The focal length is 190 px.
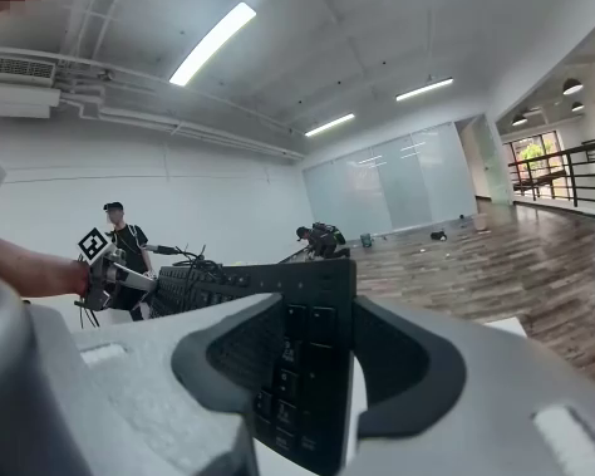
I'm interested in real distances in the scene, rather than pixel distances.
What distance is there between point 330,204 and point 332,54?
3423mm

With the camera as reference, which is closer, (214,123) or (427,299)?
(427,299)

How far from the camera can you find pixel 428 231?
3326 mm

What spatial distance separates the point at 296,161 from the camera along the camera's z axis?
513.3 cm

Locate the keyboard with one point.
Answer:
(309,359)

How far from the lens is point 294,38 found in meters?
1.818

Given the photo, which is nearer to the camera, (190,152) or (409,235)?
(190,152)

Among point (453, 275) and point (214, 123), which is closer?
point (453, 275)

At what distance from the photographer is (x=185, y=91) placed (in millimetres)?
2192

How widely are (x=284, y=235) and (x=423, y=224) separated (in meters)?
3.248

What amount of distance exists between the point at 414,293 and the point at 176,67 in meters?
4.099

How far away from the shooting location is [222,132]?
8.834 ft

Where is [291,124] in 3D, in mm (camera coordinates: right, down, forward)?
(-195, -2850, 4302)

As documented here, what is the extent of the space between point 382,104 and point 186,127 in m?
4.192

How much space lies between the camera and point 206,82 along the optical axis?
91.85 inches

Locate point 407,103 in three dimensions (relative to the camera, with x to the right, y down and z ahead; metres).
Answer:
(2.517, -3.068, 3.271)

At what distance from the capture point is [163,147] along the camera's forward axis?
7.971ft

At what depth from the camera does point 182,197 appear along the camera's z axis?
2.685 metres
